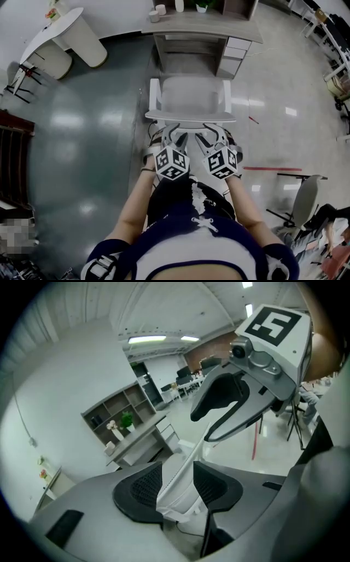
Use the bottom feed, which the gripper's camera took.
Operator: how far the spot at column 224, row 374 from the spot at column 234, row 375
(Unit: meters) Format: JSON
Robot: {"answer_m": 0.016}
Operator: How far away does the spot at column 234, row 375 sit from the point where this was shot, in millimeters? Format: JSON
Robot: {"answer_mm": 92}
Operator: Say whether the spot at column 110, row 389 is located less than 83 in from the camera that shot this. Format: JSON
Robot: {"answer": true}
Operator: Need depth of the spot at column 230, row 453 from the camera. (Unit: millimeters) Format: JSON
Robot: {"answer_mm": 925}
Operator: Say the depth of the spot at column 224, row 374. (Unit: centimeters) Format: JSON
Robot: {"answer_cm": 10.3}
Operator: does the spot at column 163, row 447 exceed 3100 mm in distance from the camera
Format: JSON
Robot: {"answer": false}
